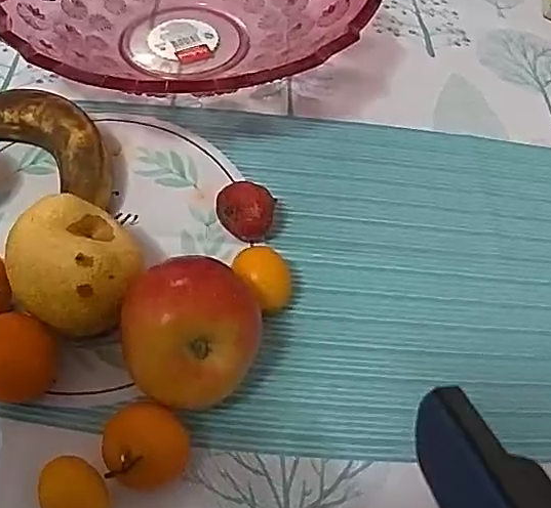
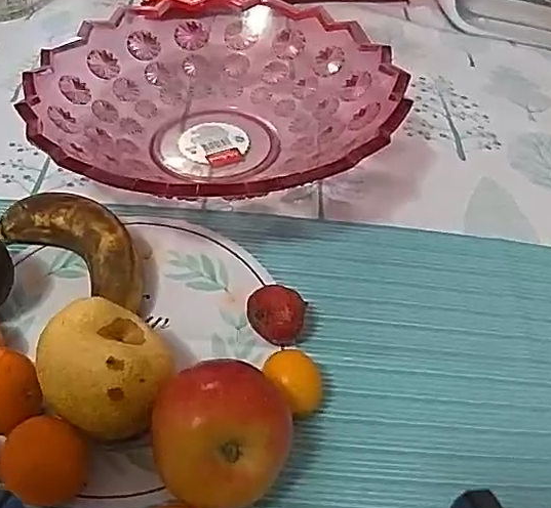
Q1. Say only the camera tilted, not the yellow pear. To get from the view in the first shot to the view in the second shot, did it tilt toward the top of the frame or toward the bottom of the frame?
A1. Toward the top of the frame.

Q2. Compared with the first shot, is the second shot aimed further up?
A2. Yes.

